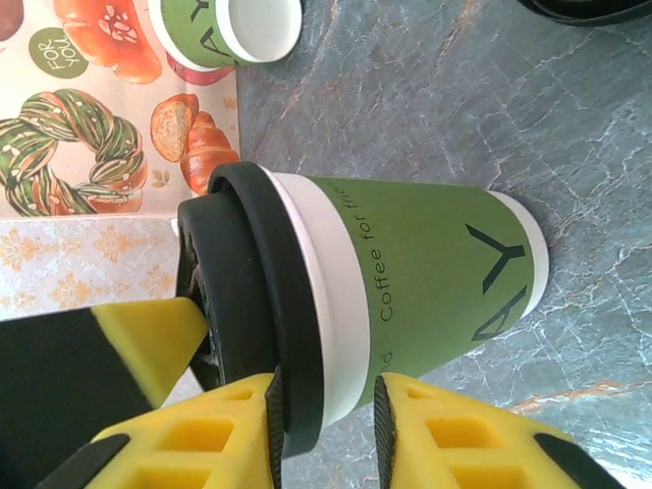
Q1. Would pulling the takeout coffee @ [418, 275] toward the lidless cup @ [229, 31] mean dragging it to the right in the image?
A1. no

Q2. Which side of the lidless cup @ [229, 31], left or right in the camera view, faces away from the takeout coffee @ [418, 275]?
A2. left

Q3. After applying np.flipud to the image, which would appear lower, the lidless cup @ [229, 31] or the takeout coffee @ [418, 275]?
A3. the lidless cup

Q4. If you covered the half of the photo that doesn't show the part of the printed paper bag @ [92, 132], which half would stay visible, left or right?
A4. left

